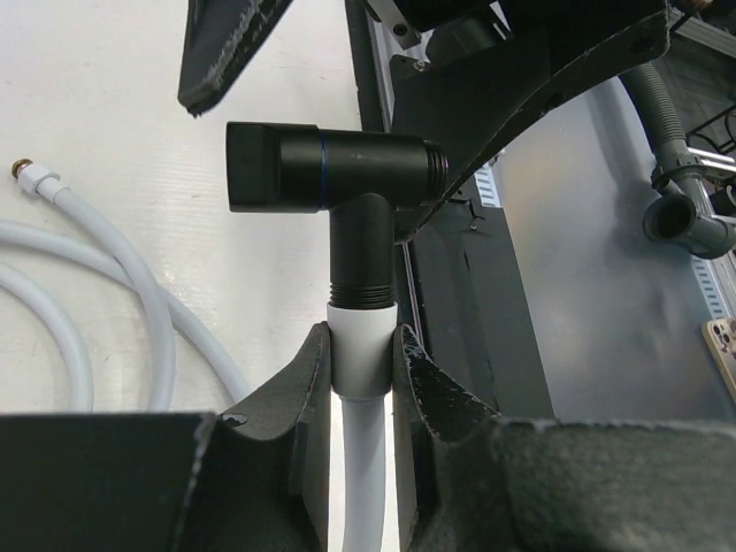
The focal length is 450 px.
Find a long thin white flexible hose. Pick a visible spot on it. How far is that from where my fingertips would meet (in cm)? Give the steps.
Where the fingertips would meet: pixel (365, 335), depth ≈ 14.9 cm
Long thin white flexible hose: pixel (73, 347), depth ≈ 30.1 cm
Forward = object depth - fingertip depth = 30.1 - 14.9 = 15.2 cm
Right of the fingertips ≈ -19.9 cm
Down from the fingertips ≈ 2.7 cm
Total distance = sqrt(forward^2 + right^2 + down^2) = sqrt(15.2^2 + (-19.9)^2 + 2.7^2) = 25.2 cm
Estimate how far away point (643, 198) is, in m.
0.67
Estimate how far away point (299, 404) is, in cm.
8.3
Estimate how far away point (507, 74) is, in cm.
17.1
